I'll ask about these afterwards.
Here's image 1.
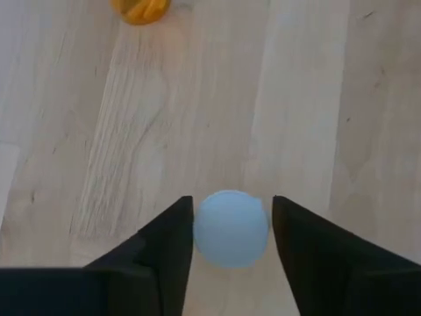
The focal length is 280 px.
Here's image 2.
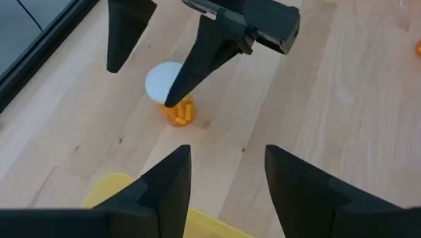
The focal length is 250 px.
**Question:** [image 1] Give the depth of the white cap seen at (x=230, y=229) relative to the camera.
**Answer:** 9.3 centimeters.

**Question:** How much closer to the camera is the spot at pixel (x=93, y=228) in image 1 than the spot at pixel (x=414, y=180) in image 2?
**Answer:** 8.5 centimeters.

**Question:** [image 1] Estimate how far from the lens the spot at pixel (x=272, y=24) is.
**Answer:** 16.9 centimeters.

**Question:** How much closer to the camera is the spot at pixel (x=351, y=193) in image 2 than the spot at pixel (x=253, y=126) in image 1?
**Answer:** 9.6 centimeters.

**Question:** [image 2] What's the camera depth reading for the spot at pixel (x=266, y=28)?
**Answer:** 14.5 centimeters.

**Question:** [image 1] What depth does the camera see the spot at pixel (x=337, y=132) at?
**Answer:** 15.5 centimeters.

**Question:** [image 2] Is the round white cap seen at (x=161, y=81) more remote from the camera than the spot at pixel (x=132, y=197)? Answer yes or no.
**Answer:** Yes.

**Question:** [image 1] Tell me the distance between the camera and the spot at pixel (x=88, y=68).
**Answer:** 17.8 centimeters.

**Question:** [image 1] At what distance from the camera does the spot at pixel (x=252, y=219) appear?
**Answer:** 9.3 centimeters.

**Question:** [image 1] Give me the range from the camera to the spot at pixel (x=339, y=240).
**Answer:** 6.9 centimeters.

